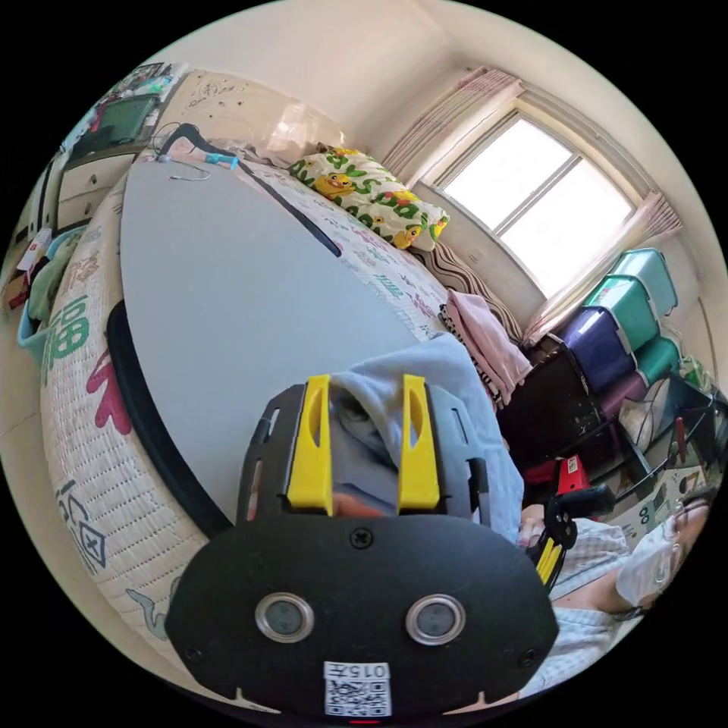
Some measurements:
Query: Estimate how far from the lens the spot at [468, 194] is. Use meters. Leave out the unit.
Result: 1.715
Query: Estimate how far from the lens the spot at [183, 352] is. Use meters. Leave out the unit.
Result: 0.173
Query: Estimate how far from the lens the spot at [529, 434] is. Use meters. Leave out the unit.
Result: 1.201
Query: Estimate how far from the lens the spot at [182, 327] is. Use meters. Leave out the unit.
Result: 0.185
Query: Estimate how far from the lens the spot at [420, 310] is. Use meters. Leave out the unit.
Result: 0.737
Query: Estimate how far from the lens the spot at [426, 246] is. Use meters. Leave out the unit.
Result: 1.456
